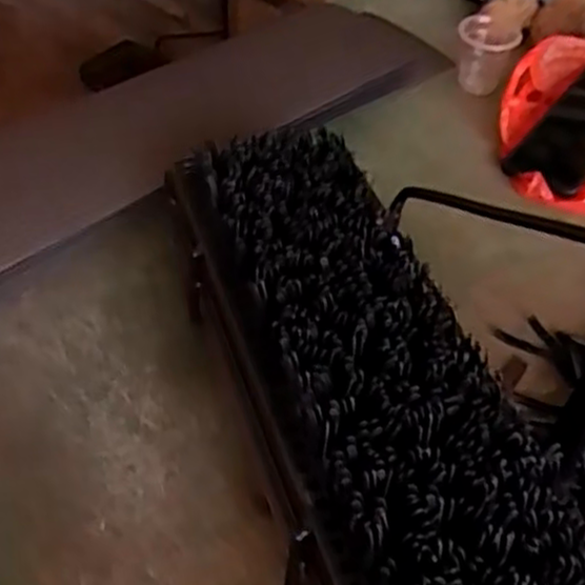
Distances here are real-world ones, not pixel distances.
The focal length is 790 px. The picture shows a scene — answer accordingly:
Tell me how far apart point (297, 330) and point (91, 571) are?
18.4cm

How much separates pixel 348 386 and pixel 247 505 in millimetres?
128

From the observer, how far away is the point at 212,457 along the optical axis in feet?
1.722

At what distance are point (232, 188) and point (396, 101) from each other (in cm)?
35.2

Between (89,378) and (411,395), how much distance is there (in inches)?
9.50

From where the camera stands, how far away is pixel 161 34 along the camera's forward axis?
1870mm

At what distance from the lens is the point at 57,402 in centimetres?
53.9

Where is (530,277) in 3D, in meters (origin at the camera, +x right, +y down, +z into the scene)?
(0.208, -0.013, 0.684)

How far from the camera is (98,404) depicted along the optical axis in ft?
1.776

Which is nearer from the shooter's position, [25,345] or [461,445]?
[461,445]

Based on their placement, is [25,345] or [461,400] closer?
[461,400]

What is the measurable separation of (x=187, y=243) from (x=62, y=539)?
24.4 centimetres

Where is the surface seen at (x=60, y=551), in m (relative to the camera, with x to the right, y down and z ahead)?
(-0.135, 0.151, 0.466)

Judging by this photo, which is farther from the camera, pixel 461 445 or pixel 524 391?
pixel 524 391

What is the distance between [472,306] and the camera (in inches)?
27.38

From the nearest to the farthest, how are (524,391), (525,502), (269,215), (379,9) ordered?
(525,502), (269,215), (524,391), (379,9)

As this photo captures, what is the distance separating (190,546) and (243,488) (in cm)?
5.2

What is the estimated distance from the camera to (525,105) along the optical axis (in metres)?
0.817

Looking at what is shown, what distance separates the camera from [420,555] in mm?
363

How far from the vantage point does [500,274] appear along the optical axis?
27.07 inches

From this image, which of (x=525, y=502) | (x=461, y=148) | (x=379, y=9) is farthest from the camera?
(x=379, y=9)

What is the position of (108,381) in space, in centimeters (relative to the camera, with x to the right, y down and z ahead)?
(-12.8, 6.2, 55.4)

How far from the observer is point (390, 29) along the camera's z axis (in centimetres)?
99.1
